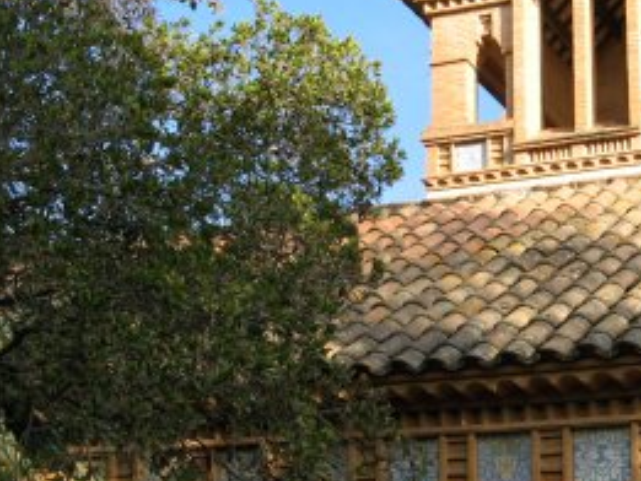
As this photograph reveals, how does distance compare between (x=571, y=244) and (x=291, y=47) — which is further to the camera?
(x=571, y=244)

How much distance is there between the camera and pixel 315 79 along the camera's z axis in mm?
10455

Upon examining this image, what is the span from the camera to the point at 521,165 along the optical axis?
1838 cm

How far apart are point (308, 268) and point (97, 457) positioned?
1714 millimetres

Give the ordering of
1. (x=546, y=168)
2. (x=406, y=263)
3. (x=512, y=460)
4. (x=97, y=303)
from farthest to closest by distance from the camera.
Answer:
1. (x=546, y=168)
2. (x=406, y=263)
3. (x=512, y=460)
4. (x=97, y=303)

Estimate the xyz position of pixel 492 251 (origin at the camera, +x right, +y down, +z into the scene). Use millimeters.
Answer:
(1365, 88, 14444)

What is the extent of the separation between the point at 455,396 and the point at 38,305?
3.87m

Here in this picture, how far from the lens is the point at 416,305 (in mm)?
13549

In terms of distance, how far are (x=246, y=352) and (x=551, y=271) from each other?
15.1ft

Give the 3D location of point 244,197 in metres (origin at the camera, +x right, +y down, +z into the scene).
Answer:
(-0.41, -0.23, 9.86)

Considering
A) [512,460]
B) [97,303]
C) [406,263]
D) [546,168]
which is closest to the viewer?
[97,303]

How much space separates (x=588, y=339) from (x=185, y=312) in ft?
11.3

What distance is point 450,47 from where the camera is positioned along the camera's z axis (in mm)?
19270

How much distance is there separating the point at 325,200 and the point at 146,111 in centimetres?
138

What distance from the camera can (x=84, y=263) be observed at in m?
9.26

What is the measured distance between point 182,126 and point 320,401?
5.80ft

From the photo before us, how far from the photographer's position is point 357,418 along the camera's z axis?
10602 mm

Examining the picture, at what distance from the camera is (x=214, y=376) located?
9537 millimetres

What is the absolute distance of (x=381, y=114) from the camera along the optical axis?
10665 mm

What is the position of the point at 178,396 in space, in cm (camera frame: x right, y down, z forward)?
(-73, 81, 953)

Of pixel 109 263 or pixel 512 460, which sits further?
pixel 512 460

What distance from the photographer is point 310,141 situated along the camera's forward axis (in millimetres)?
10440
